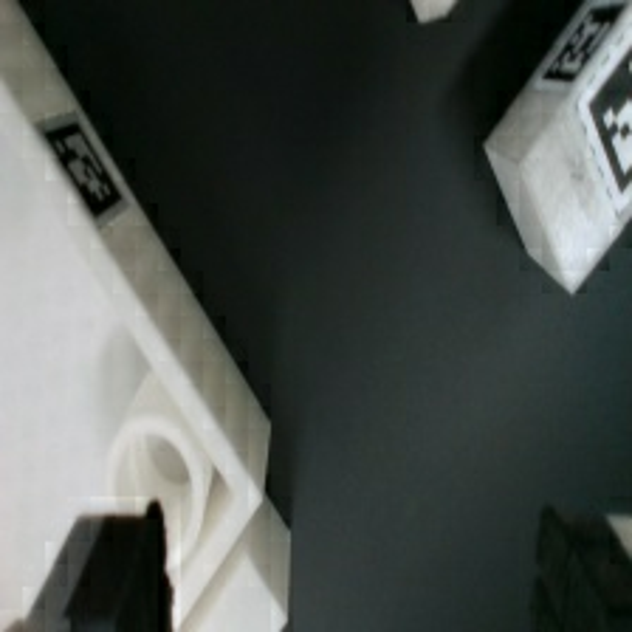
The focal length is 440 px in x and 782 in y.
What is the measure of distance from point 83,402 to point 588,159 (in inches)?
7.20

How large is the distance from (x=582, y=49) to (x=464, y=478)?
3.93 inches

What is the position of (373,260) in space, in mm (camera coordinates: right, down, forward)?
(20, -11, 169)

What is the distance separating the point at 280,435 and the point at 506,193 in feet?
0.329

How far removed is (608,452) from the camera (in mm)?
187

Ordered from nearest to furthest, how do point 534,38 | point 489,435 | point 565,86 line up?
point 565,86 < point 534,38 < point 489,435

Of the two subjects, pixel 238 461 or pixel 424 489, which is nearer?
pixel 238 461

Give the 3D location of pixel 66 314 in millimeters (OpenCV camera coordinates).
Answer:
(-95, 1, 168)

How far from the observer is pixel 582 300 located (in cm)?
17.5

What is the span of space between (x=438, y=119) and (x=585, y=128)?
46mm

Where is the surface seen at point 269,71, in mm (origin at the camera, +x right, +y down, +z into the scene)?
(-18, -47, 156)

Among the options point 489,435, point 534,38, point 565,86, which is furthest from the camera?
point 489,435

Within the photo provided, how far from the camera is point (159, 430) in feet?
0.482

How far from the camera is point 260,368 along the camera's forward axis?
0.575 feet

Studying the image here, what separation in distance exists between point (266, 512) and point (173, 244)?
6.8 centimetres

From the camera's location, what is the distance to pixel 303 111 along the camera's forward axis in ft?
0.522

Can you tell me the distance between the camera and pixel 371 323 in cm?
17.3

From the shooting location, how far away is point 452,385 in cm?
17.9

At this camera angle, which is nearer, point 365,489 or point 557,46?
point 557,46

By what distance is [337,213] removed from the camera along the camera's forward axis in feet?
0.544

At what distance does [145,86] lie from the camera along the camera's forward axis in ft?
0.512

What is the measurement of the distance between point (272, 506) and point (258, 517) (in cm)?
1.4

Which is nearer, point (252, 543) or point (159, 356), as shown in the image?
point (159, 356)
